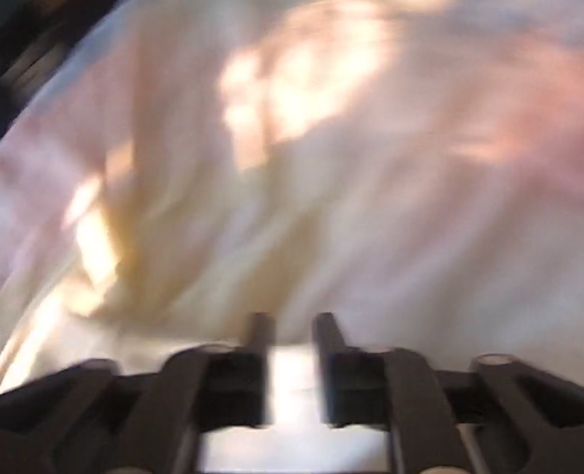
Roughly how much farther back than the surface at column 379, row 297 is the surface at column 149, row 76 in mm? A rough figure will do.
223 millimeters
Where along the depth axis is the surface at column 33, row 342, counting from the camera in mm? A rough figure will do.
333 millimeters
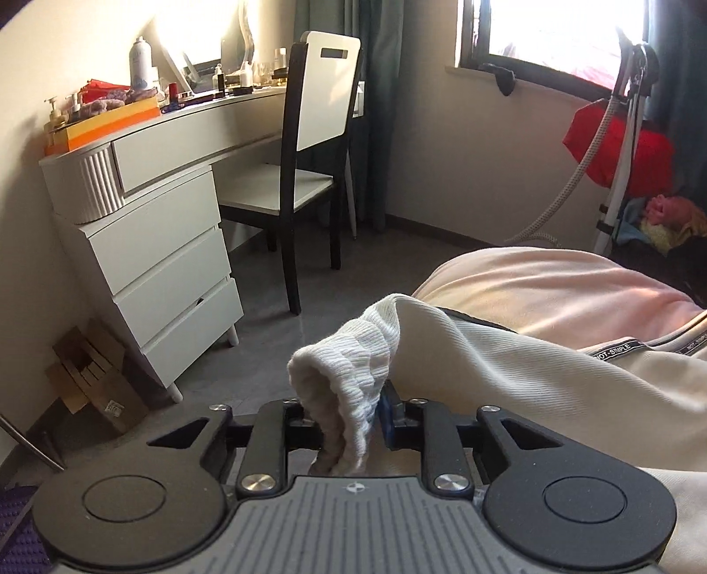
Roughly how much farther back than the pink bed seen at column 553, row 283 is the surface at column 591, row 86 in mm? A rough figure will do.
524 millimeters
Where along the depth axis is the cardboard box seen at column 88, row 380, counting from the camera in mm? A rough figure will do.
675 millimeters
